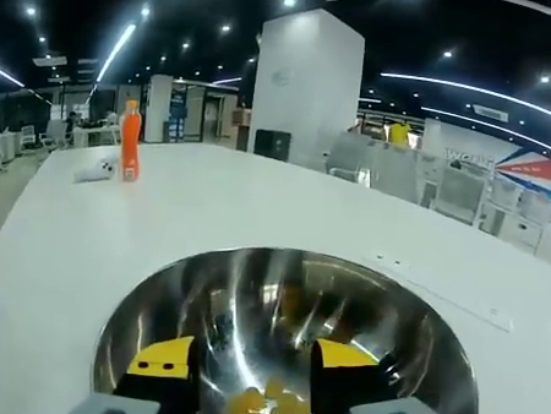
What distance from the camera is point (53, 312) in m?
0.173

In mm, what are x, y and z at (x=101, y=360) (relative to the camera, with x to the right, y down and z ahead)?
(-73, 65, 76)

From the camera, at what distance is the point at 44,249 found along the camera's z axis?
0.878ft

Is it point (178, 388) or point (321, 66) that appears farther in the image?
point (321, 66)

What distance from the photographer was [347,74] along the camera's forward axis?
3066 mm

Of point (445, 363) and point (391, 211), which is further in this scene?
point (391, 211)

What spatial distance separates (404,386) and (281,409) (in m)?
0.083

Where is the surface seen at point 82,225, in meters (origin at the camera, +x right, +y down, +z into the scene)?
(-0.337, 0.030, 0.360)

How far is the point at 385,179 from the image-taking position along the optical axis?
2117mm

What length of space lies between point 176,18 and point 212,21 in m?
0.581

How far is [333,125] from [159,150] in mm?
2405

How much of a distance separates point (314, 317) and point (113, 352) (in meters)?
0.135

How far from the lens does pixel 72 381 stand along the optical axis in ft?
0.387

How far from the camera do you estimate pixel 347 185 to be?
992mm

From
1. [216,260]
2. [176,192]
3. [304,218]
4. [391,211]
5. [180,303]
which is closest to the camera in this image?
[180,303]

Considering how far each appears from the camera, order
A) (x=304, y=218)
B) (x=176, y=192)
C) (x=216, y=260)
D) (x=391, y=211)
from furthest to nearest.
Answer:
(x=391, y=211) → (x=176, y=192) → (x=304, y=218) → (x=216, y=260)

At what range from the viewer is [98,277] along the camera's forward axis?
25.0 cm

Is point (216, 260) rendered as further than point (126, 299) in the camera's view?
Yes

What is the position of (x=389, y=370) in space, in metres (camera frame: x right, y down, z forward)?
(0.068, 0.093, 0.117)

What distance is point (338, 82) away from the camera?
9.827 feet

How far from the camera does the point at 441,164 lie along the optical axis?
74.37 inches

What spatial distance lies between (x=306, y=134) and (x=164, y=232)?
8.831 ft

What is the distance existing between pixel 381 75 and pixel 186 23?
3914mm
